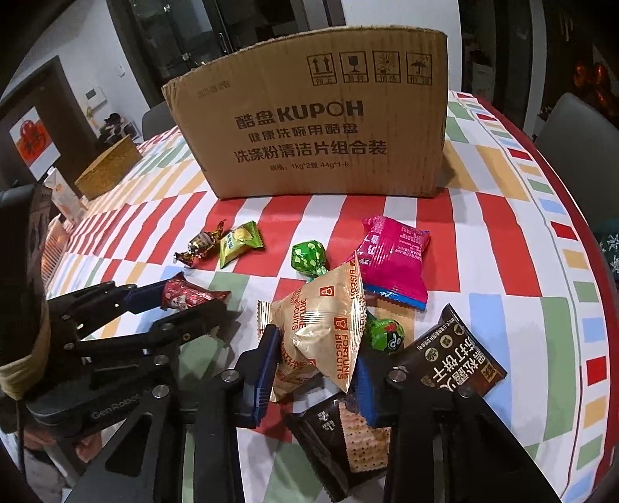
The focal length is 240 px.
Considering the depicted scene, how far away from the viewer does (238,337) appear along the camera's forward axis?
16.0 cm

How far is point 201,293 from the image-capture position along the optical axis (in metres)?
0.153

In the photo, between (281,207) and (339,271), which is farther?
(281,207)

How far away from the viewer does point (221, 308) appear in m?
0.147

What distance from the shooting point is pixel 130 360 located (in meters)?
0.084

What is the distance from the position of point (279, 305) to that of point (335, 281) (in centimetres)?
3.7

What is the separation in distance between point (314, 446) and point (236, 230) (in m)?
0.176

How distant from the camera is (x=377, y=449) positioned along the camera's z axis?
91 mm

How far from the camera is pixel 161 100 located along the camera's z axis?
50.88 inches

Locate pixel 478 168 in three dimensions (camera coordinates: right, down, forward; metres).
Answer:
(0.194, -0.115, 0.213)

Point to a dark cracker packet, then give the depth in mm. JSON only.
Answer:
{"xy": [348, 433], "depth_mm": 99}

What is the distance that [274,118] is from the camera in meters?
0.160

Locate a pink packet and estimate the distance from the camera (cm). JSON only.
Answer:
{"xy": [393, 257], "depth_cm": 13.8}

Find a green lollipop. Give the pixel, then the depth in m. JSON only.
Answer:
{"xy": [308, 257], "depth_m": 0.162}

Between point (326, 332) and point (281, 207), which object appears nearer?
point (326, 332)

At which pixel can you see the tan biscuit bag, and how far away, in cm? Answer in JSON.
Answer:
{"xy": [323, 329], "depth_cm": 9.9}

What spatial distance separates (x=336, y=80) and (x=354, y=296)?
14.0 centimetres

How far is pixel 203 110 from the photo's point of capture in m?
0.155

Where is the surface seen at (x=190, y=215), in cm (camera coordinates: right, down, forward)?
(-14.9, -6.2, 25.9)

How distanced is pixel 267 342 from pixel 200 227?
19.0 centimetres
